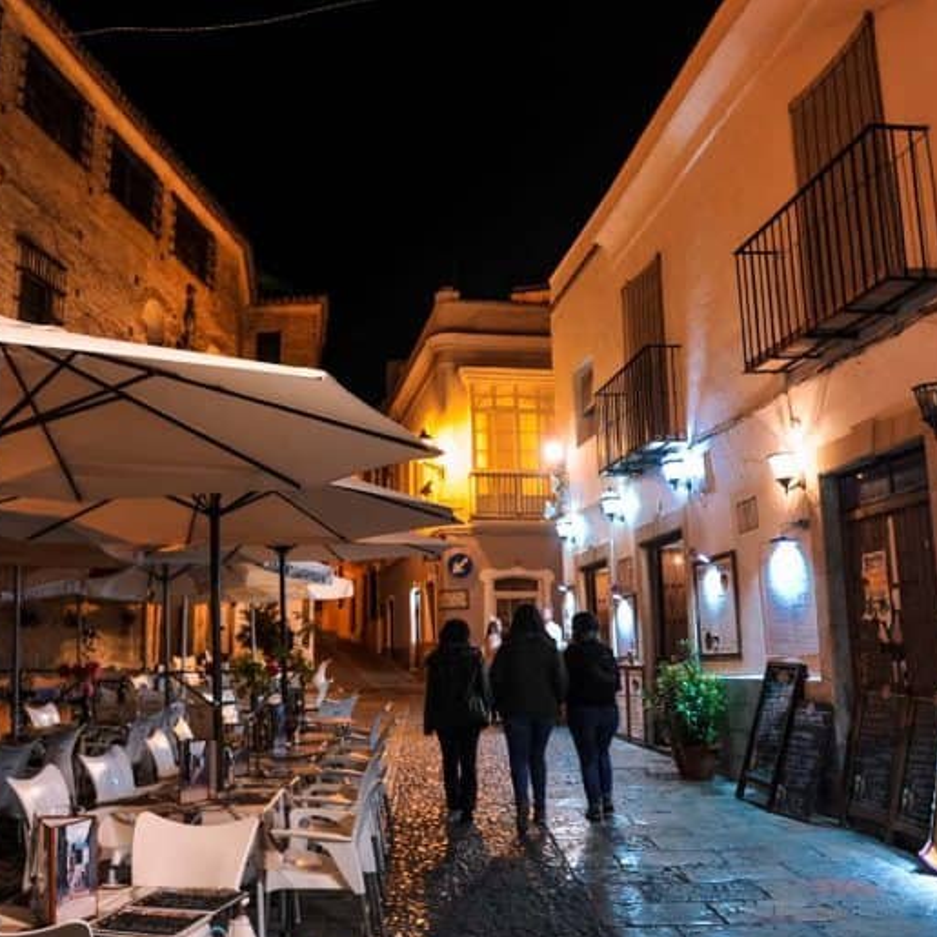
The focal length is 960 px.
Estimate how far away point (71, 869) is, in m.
3.035
